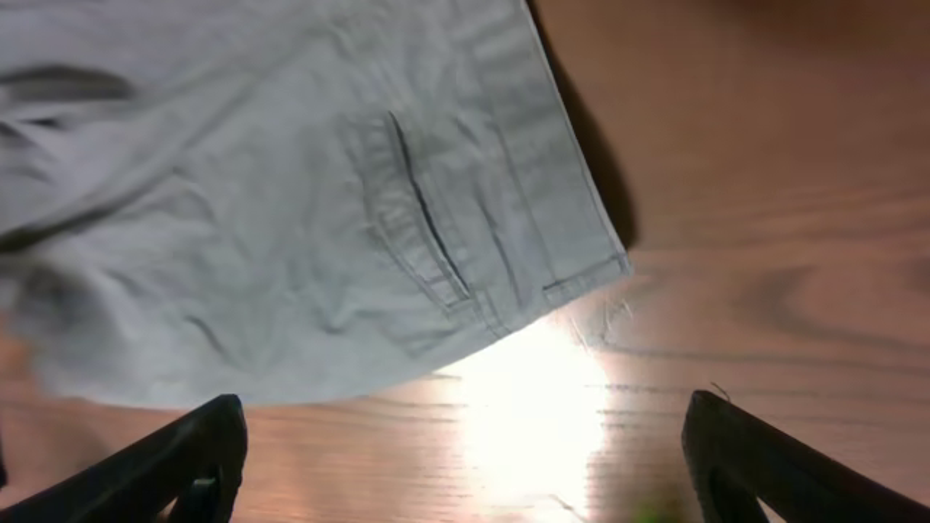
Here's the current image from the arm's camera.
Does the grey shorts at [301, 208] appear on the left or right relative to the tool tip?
left
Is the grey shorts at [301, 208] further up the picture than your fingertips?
yes
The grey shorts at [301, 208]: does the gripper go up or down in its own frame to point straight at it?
down
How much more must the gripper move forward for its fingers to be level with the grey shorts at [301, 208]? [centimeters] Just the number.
24.0
